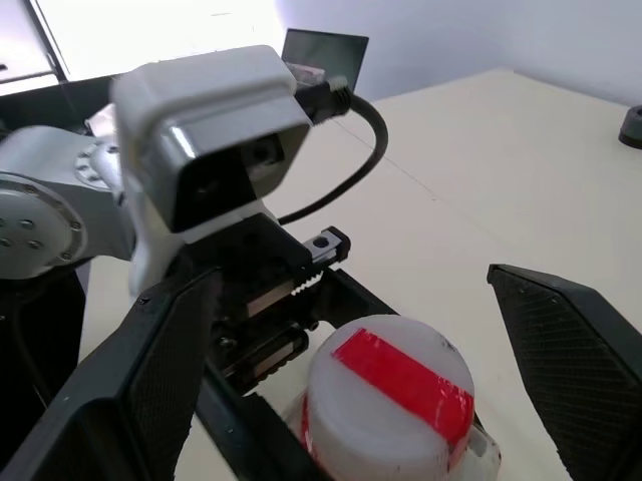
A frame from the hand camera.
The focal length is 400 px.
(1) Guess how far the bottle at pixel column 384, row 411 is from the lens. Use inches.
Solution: about 3.9 in
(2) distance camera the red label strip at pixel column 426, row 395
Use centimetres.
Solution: about 10.0 cm
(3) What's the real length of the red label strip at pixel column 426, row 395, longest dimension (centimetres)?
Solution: about 3.7 cm
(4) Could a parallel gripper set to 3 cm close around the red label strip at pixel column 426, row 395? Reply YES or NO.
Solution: YES
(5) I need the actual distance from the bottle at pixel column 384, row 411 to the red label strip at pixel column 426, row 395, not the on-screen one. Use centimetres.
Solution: about 1.2 cm
